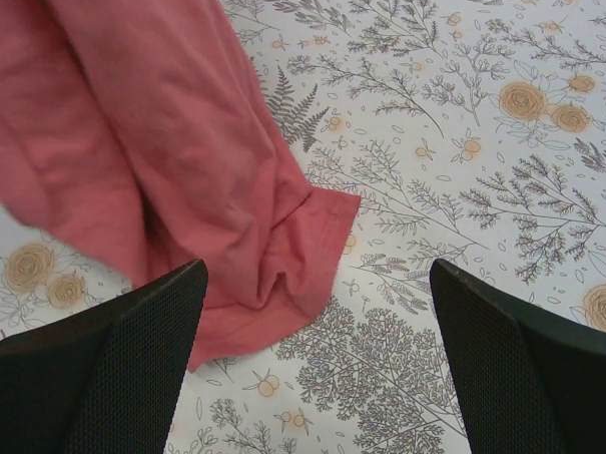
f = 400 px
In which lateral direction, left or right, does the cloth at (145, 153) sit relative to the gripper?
left

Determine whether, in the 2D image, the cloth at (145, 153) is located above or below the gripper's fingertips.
above

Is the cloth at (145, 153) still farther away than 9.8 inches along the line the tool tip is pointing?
no

